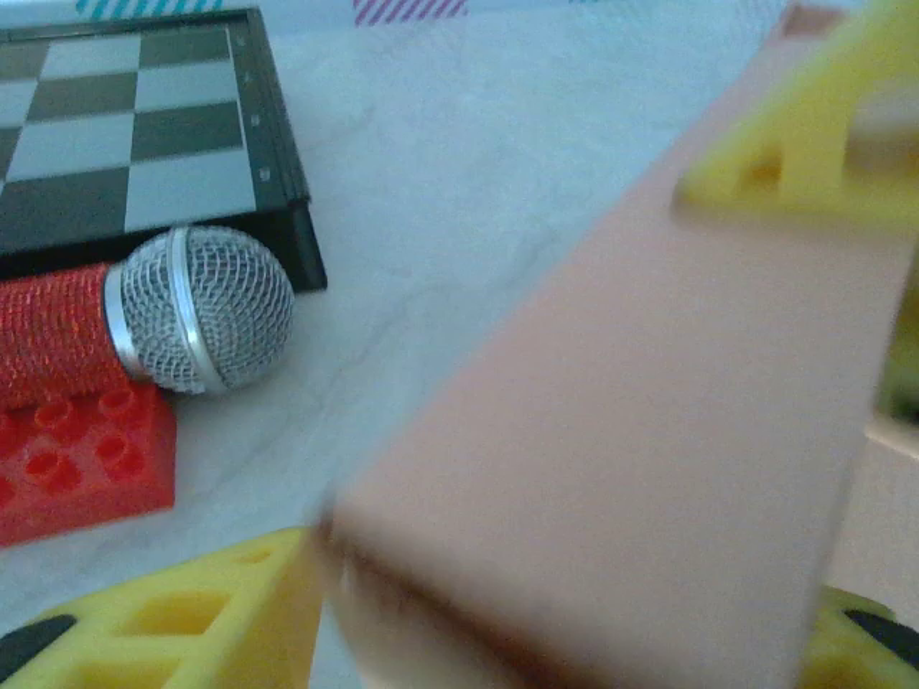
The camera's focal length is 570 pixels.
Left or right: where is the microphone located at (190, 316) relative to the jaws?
left

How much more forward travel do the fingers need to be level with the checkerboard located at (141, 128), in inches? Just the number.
6.4

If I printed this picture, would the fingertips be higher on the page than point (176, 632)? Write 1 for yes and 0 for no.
1

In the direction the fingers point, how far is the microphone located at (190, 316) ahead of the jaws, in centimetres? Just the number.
6.9

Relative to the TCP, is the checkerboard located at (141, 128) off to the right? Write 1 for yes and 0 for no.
0

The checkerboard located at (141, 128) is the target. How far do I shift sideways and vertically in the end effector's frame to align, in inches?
left 4.7, then up 2.1

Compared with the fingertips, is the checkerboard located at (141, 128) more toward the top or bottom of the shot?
top

